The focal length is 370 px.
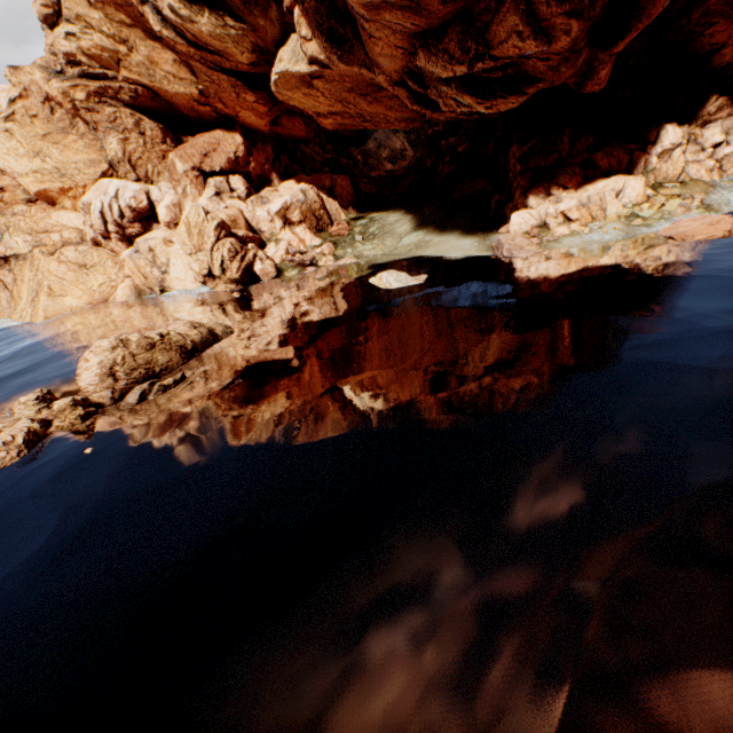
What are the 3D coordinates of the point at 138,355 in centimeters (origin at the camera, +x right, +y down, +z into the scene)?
(-1181, -56, 1894)

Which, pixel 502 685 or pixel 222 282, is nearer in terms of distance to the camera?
pixel 502 685

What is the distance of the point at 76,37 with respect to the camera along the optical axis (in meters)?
39.6

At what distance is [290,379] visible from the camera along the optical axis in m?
16.4

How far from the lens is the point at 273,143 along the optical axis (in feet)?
175

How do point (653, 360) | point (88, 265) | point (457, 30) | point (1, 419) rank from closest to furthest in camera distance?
point (653, 360)
point (1, 419)
point (457, 30)
point (88, 265)

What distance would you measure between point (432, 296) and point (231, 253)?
22.5 meters

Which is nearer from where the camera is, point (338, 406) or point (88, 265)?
point (338, 406)

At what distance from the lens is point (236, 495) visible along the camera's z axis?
34.1 feet

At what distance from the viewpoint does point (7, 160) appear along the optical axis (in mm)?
49656

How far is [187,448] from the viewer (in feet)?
42.9

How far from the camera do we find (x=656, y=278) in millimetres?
18688

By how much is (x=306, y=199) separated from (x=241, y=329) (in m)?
25.5

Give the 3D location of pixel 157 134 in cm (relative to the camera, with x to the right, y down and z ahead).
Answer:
(-2648, -2939, 4644)

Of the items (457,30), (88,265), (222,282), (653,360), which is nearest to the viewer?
(653,360)

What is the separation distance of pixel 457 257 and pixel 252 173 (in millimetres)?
31994

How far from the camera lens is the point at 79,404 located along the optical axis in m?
16.5

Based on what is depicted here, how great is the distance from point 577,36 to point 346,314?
874 inches

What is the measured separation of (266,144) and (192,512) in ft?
175

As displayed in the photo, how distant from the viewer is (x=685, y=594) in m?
6.13

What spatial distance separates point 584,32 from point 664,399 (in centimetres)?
2549

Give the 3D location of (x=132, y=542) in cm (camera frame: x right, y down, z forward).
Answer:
(-611, 458, 955)

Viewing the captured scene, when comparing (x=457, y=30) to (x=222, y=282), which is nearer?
(x=457, y=30)
